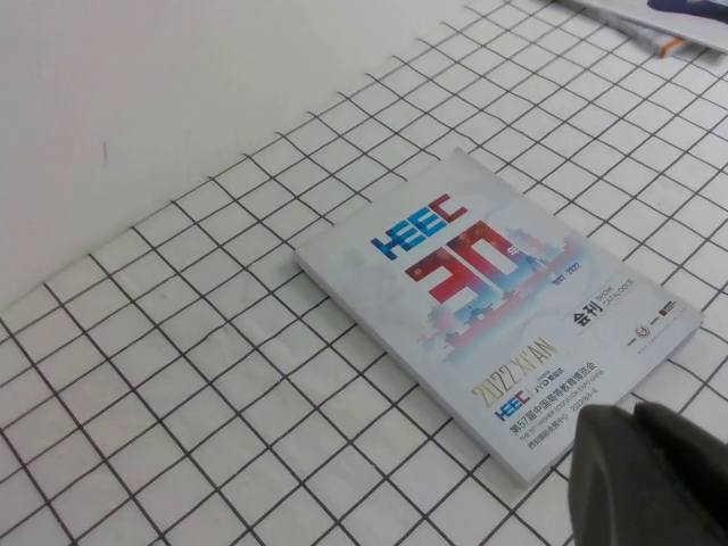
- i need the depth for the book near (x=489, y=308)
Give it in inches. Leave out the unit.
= 23.2
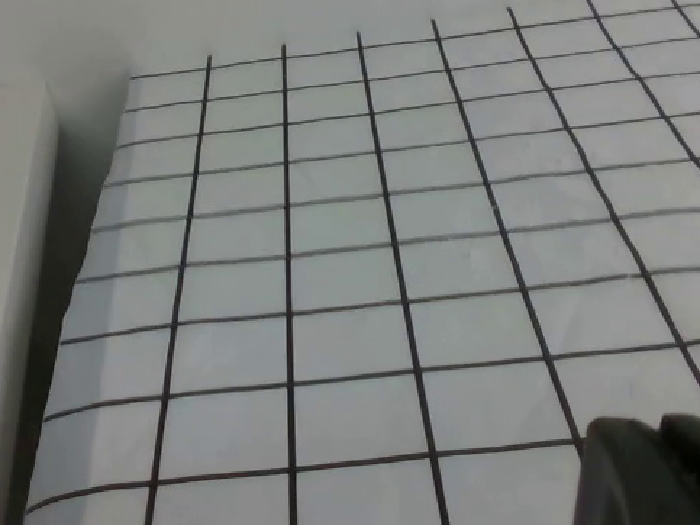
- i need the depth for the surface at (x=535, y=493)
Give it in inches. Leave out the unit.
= 11.5
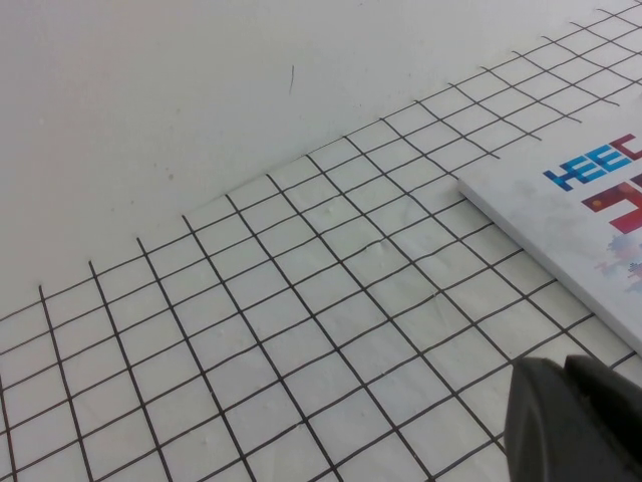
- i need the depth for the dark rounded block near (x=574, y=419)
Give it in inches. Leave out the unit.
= 3.4
